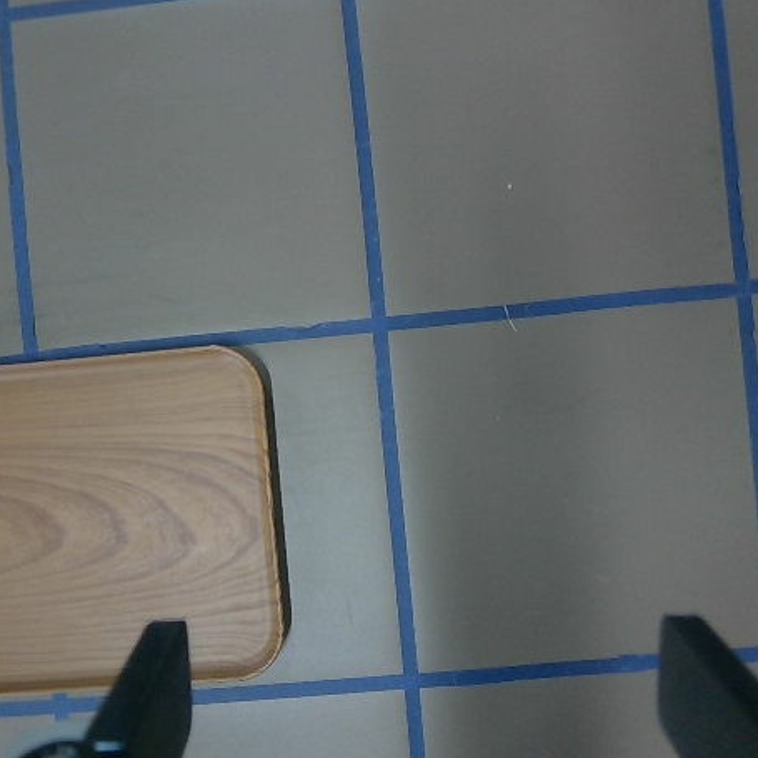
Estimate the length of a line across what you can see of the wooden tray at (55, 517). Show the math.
Actual span ≈ 22.6 cm
Opposite edges: (42, 363), (71, 690)
Span in pixels = √((71 − 42)² + (690 − 363)²) = 328 px
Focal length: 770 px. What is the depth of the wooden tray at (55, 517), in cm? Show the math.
Depth = focal length × actual span / span in pixels = 770 × 22.6 / 328 = 53.1 cm
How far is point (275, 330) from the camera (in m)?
0.53
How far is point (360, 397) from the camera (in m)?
0.53
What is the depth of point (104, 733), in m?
0.11
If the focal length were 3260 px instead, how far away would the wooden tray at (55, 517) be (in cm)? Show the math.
Depth = focal length × actual span / span in pixels = 3260 × 22.6 / 328 = 224.6 cm
